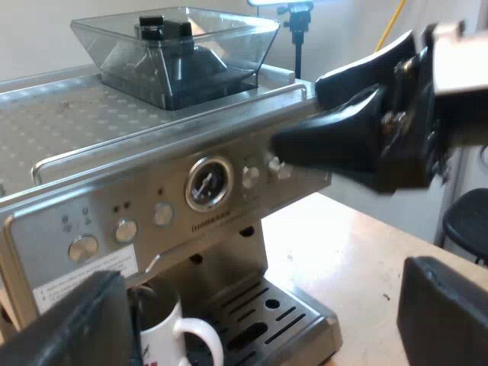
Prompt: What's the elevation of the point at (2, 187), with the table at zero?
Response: 32.4cm.

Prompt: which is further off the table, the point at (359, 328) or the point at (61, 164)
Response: The point at (61, 164).

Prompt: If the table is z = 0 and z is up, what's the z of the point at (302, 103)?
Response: 32.4cm.

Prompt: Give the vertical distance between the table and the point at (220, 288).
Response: 6.8cm.

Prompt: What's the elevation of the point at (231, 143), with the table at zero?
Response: 31.0cm.

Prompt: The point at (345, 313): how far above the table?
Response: 0.0cm.

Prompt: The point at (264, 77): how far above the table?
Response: 32.7cm.

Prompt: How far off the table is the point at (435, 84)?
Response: 38.4cm.

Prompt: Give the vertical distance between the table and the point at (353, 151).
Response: 34.2cm.

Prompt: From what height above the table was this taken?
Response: 45.2cm.

